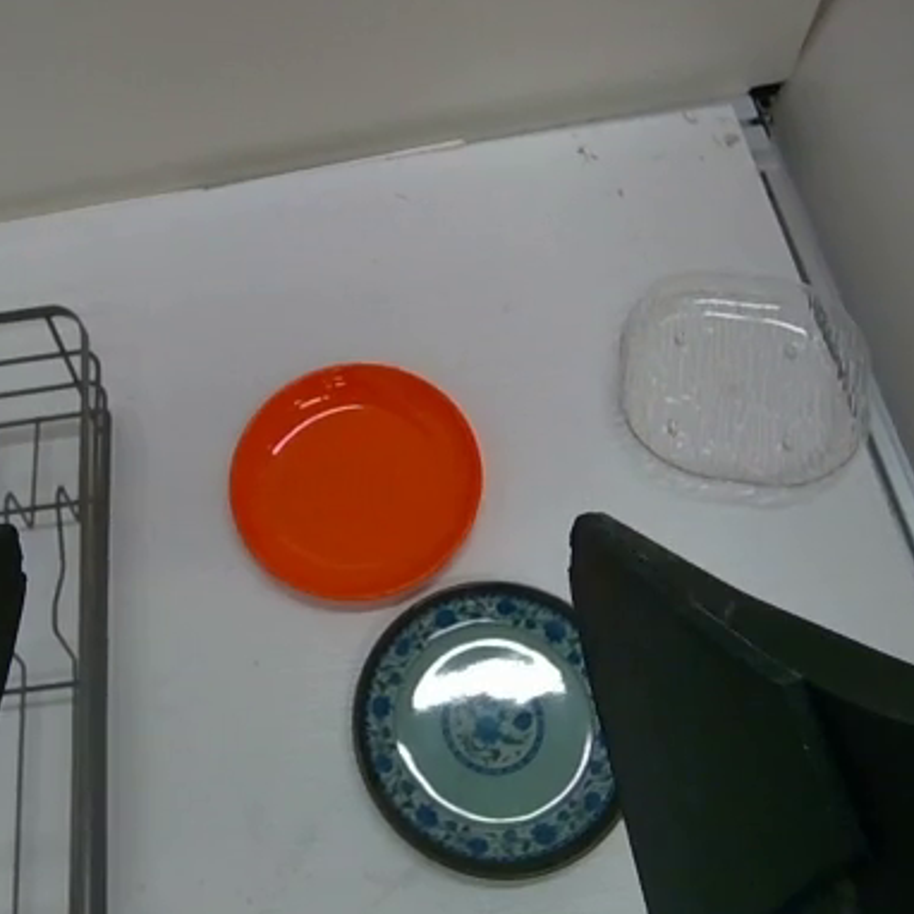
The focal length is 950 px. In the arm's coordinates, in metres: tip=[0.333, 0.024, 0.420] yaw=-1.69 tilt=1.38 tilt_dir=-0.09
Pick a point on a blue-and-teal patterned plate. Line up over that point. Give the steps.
Blue-and-teal patterned plate: at (479, 742)
Where the gripper would land: (426, 815)
Error right in the picture ≈ 0.030 m
Error up in the picture ≈ 0.036 m
Picture right, in the arm's axes = (cos(yaw), sin(yaw)) = (cos(-1.69), sin(-1.69)) = (-0.119, -0.993)
Picture up, in the arm's axes = (-sin(yaw), cos(yaw)) = (0.993, -0.119)
Move = error right × picture right + error up × picture up = 0.030 × (-0.119, -0.993) + 0.036 × (0.993, -0.119) = (0.032, -0.034) m
New position = tip + move = (0.333, 0.024) + (0.032, -0.034) = (0.365, -0.010) m
Length of the move = √(0.032² + (-0.034)²) = 0.047 m
Lined up before moving (within 0.02 m)? 0.047 ≥ 0.02, so no
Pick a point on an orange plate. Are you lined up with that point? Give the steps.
Orange plate: at (357, 467)
Where the gripper would land: (426, 815)
Error right in the picture ≈ -0.031 m
Error up in the picture ≈ 0.199 m
Picture right, in the arm's axes = (cos(yaw), sin(yaw)) = (cos(-1.69), sin(-1.69)) = (-0.119, -0.993)
Picture up, in the arm's axes = (-sin(yaw), cos(yaw)) = (0.993, -0.119)
Move = error right × picture right + error up × picture up = -0.031 × (-0.119, -0.993) + 0.199 × (0.993, -0.119) = (0.201, 0.007) m
New position = tip + move = (0.333, 0.024) + (0.201, 0.007) = (0.534, 0.031) m
Length of the move = √(0.201² + 0.007²) = 0.201 m
Lined up (within 0.02 m)? 0.201 ≥ 0.02, so no
